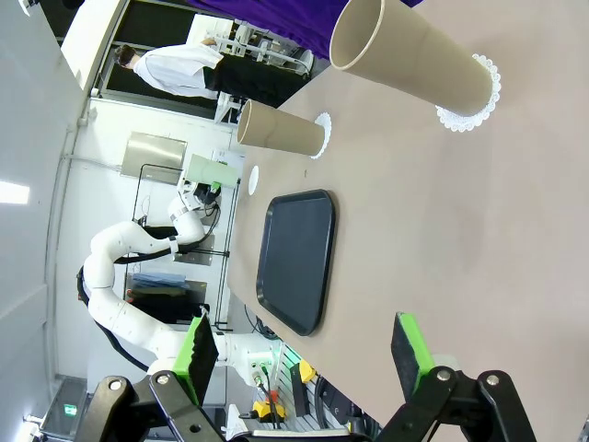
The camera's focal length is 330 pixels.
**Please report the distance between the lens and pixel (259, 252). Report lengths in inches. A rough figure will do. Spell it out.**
thirty-five inches

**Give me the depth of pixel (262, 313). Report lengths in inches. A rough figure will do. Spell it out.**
thirty-one inches

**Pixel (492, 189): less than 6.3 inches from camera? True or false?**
false

